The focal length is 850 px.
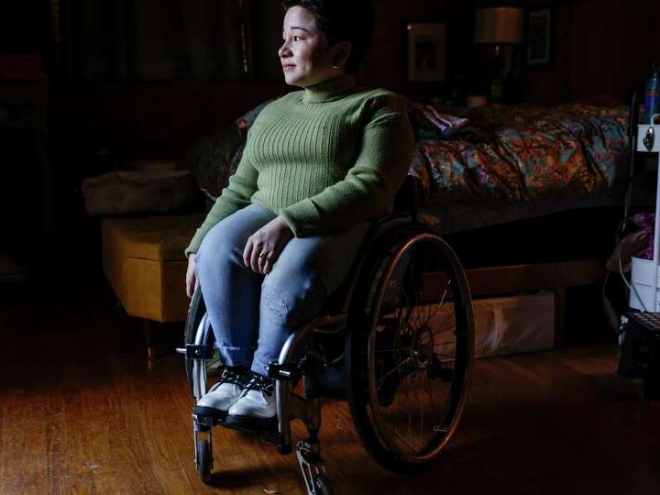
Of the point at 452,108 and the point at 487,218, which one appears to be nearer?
the point at 487,218

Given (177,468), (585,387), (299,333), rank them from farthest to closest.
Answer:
1. (585,387)
2. (177,468)
3. (299,333)

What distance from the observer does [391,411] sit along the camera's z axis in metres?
2.20

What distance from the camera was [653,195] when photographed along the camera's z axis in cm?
289

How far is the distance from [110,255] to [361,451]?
141 centimetres

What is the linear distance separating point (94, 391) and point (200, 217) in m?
0.84

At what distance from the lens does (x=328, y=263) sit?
160cm

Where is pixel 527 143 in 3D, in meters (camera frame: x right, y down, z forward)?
(0.63, -0.33, 2.76)

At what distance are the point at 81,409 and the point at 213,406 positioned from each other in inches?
29.7

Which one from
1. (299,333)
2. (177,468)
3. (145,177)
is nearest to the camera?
(299,333)

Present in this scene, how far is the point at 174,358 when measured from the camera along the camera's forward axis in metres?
2.69

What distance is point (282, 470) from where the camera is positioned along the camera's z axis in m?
1.84

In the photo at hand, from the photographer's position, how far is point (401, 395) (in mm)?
2325

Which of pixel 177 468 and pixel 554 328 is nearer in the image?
pixel 177 468

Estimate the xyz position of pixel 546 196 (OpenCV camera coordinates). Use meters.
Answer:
(0.69, -0.16, 2.74)

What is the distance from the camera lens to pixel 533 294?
2.77m

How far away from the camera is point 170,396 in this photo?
233 cm

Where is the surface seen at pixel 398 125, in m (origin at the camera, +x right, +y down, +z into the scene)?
(0.13, -0.24, 1.69)

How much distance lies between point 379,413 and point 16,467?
82 centimetres

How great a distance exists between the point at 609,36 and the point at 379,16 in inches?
57.8

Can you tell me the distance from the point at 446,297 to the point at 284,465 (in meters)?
0.96

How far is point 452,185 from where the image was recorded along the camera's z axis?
2.60 meters

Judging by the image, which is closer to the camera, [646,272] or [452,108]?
[646,272]
